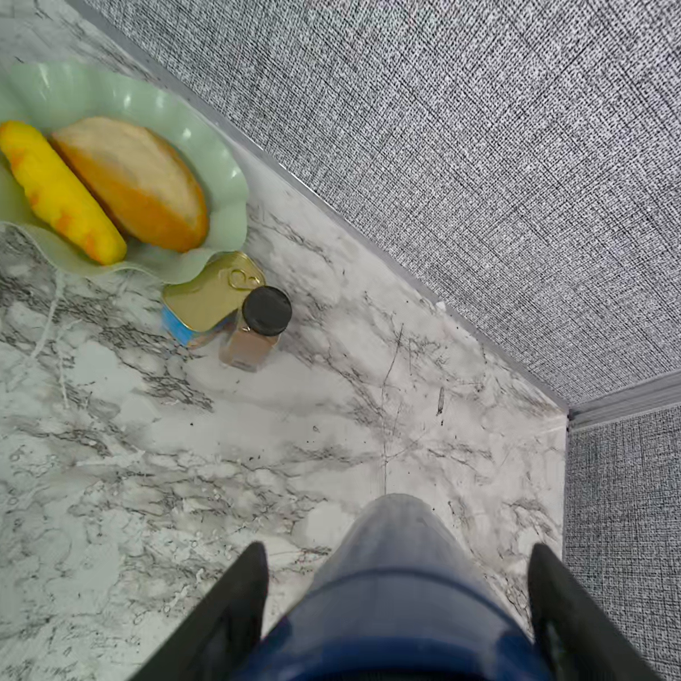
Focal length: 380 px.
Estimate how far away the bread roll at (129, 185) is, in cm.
35.1
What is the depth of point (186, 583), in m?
0.327
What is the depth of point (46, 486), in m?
0.297
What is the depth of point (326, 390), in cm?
45.3
